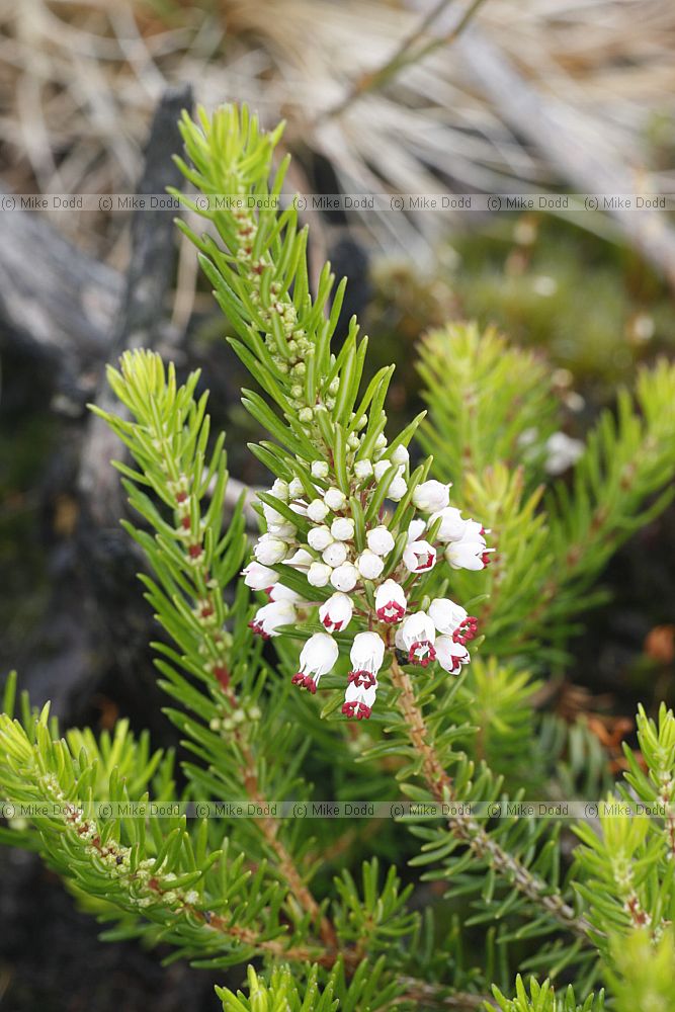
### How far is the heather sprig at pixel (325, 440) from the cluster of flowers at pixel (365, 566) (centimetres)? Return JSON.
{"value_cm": 1.0}

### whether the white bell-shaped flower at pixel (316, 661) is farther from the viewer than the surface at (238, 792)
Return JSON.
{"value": false}

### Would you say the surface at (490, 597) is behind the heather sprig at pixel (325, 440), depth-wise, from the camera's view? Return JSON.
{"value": true}

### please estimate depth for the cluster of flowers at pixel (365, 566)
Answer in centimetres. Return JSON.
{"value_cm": 10.3}

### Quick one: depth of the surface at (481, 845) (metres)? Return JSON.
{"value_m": 0.123}

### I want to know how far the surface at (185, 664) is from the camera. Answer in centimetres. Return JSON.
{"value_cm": 12.0}

